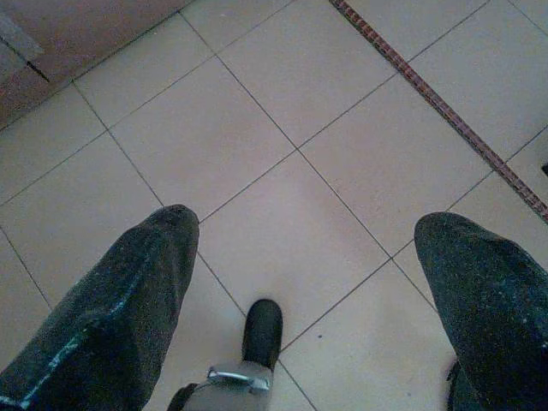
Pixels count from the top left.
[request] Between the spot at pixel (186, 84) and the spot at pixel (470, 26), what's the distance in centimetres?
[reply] 68.7
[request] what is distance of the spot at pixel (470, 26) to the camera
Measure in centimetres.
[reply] 81.1
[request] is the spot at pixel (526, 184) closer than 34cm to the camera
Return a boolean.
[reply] False
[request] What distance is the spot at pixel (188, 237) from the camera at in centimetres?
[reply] 9.6
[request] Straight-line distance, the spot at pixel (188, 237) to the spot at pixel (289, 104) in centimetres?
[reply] 70.6
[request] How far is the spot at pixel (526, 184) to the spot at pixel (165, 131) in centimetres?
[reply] 79.0
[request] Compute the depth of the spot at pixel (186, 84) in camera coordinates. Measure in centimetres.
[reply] 77.5
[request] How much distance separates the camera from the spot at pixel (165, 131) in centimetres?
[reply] 75.0
